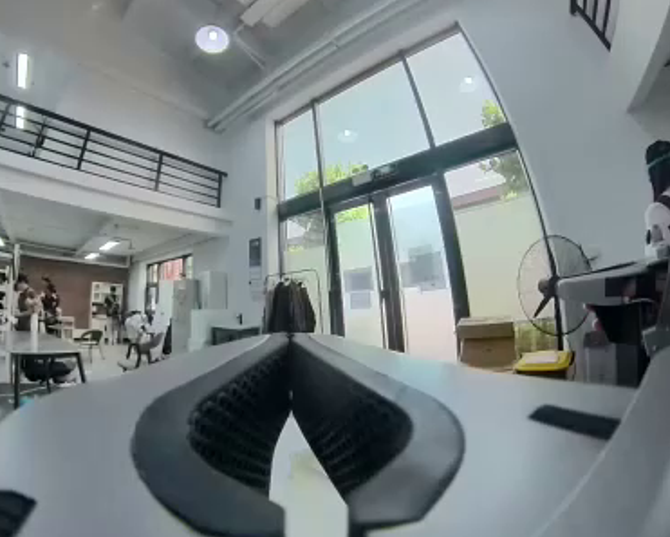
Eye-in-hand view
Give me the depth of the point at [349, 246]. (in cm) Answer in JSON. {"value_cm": 374.6}
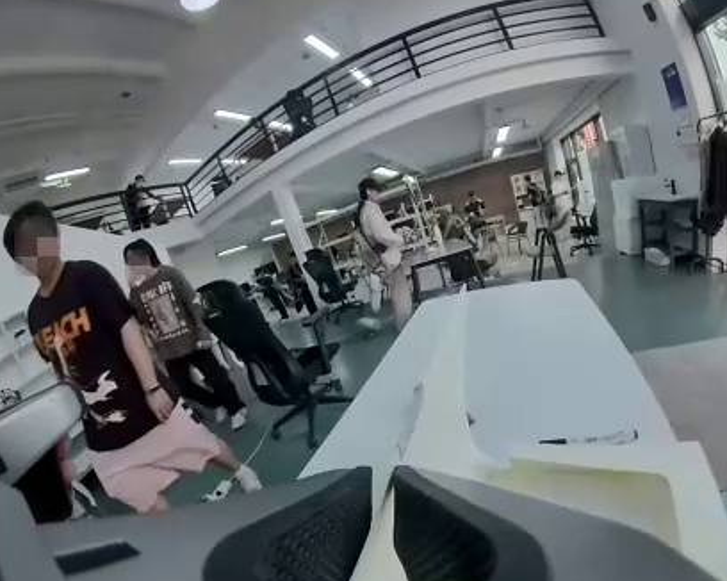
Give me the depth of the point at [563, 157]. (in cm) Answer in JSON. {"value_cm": 513.4}
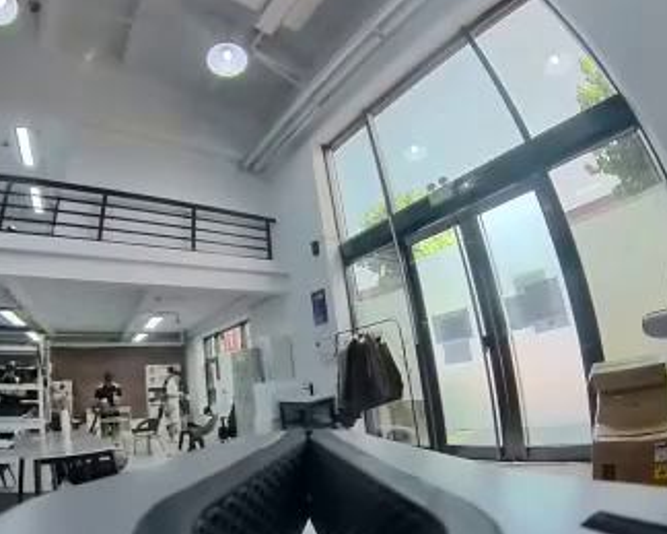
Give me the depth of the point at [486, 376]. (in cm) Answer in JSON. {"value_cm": 270.6}
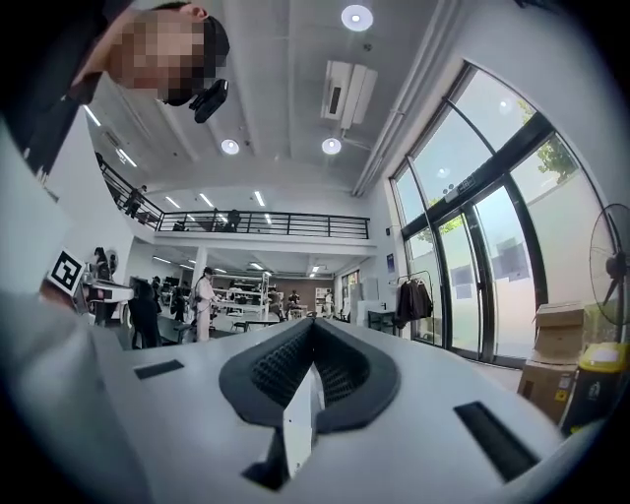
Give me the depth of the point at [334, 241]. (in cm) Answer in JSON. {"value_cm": 427.9}
